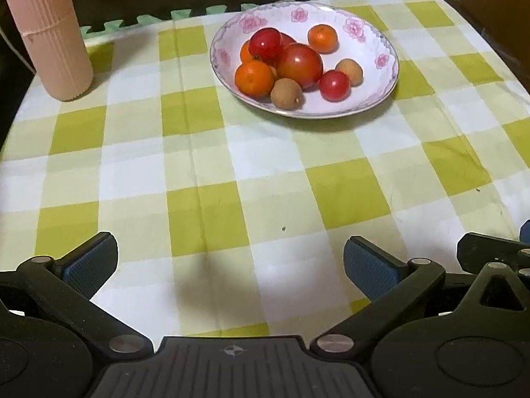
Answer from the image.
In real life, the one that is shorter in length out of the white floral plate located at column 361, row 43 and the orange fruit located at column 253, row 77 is the orange fruit.
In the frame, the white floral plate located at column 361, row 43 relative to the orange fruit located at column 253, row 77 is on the right.
